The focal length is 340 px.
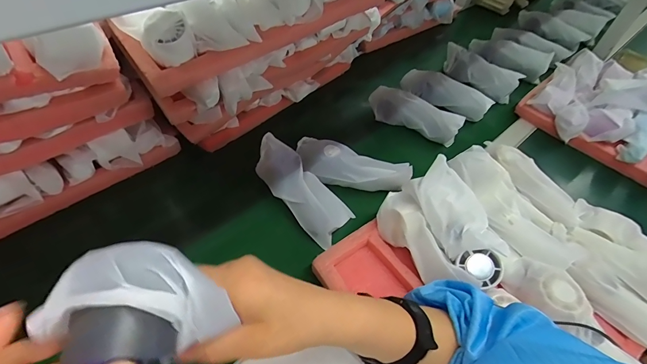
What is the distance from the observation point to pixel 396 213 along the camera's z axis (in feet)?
1.557

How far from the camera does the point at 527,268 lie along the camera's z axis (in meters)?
0.446

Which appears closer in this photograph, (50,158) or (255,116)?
(50,158)

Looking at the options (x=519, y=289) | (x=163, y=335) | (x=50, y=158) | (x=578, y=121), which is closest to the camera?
(x=163, y=335)

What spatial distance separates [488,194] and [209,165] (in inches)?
21.71

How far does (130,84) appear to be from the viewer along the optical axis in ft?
1.739

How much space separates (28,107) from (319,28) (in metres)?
0.431

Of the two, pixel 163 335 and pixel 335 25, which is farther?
pixel 335 25

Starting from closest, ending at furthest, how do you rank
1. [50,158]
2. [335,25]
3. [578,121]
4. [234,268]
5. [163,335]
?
[163,335], [234,268], [50,158], [335,25], [578,121]

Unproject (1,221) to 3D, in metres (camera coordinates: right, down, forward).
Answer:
(-0.442, 0.054, 0.472)

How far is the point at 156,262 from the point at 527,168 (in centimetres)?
56.1

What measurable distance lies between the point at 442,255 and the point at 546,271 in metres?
0.132

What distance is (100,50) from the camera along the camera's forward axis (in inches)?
16.20

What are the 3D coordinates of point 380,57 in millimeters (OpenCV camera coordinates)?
(157, -344, 944)

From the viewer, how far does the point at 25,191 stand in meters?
0.477

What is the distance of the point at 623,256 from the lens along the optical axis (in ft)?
1.516

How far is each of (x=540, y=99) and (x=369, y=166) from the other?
0.421 m

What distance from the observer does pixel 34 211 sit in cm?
48.6

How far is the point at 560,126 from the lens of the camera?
2.363 ft

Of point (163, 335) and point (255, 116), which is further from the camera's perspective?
point (255, 116)

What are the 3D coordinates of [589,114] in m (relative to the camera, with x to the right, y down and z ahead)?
(0.523, -0.133, 0.675)

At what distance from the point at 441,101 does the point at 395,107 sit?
0.149 meters

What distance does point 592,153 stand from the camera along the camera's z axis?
0.718 metres
